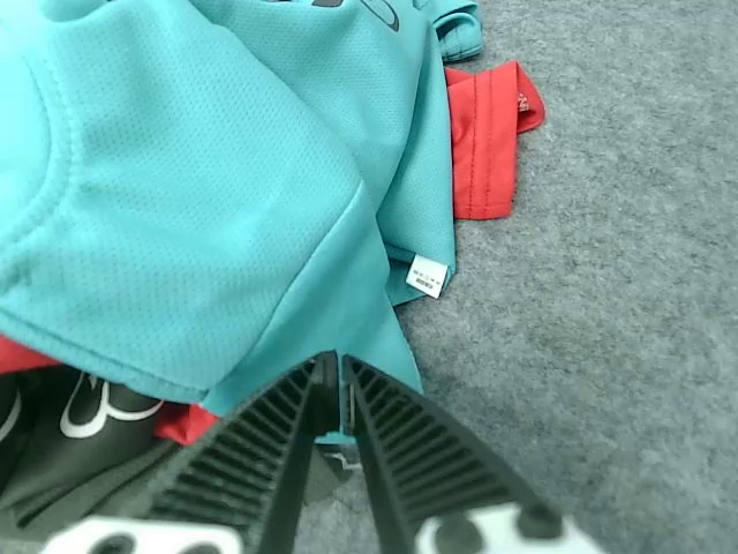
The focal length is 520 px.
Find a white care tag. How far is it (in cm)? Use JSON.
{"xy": [427, 277], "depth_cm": 19.3}
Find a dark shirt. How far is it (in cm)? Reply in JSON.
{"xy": [69, 434], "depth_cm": 13.9}
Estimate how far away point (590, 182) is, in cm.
23.3
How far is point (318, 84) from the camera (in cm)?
17.8
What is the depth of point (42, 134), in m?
0.104
